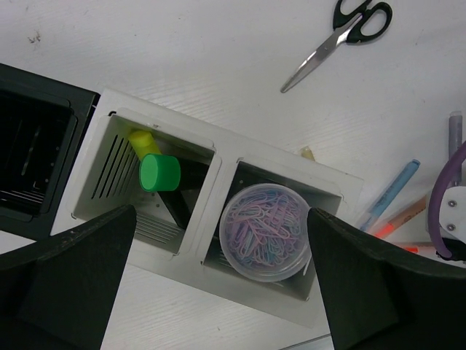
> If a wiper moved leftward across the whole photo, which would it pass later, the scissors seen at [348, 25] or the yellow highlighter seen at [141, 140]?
the yellow highlighter
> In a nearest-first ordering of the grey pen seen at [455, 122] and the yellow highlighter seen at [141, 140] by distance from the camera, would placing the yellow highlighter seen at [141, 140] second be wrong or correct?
wrong
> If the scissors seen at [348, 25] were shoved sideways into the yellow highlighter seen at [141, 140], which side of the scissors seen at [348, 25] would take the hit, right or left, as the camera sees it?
left
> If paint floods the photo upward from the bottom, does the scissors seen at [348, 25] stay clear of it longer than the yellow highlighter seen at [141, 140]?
yes
